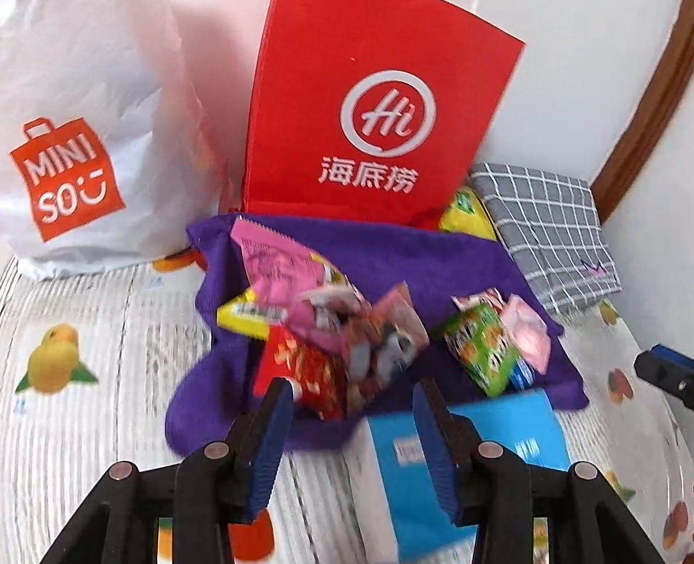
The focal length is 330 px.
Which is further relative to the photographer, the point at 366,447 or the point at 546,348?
the point at 546,348

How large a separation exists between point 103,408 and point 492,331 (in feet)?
1.01

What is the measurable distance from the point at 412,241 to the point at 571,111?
391 mm

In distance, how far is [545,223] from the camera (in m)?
0.45

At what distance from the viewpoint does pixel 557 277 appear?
384 mm

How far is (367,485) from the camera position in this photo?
16.7 cm

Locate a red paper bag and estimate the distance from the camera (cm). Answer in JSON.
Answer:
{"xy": [375, 132], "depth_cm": 27.0}

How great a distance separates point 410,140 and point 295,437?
259 mm

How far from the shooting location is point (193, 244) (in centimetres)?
27.7

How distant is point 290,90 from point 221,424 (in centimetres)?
23.8

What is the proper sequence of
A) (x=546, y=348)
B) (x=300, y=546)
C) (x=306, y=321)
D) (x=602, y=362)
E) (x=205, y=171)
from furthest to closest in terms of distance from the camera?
(x=602, y=362), (x=546, y=348), (x=205, y=171), (x=306, y=321), (x=300, y=546)

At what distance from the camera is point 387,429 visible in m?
0.17

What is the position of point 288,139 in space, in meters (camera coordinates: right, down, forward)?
(-0.049, -0.120, 0.259)

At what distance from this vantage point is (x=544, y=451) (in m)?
0.18

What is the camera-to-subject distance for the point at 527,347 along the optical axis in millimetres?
281

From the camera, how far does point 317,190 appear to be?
30.7 centimetres

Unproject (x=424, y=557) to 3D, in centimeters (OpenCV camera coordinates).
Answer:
(5.2, 18.5, 16.4)

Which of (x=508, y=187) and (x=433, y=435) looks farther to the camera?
(x=508, y=187)

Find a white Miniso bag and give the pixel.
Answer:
(60,132)
